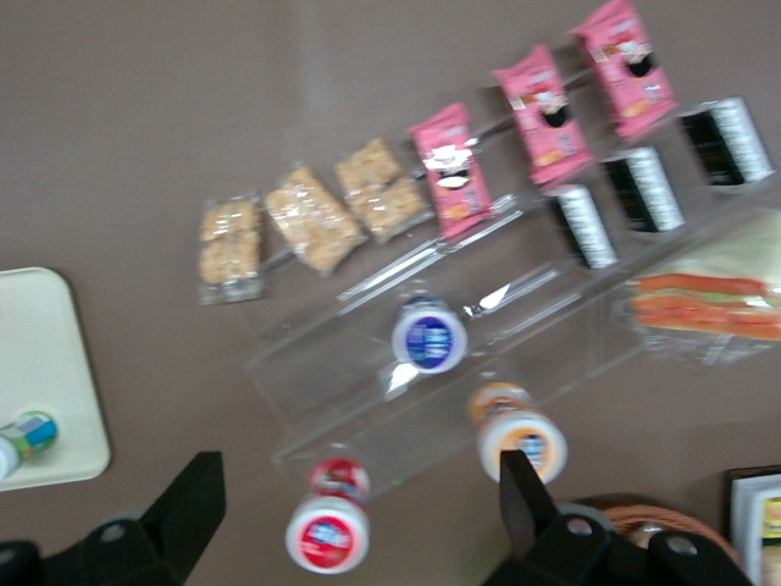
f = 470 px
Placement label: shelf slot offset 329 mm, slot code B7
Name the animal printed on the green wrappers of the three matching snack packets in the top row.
The wrappers are pink, not green
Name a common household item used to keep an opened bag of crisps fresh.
A bag clip
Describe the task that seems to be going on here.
Arranging snacks and bottles on a clear display rack
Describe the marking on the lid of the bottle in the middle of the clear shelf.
A round blue label with pale lettering on white
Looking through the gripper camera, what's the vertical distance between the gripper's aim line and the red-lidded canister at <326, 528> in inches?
down by 5.8
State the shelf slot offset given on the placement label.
329 mm
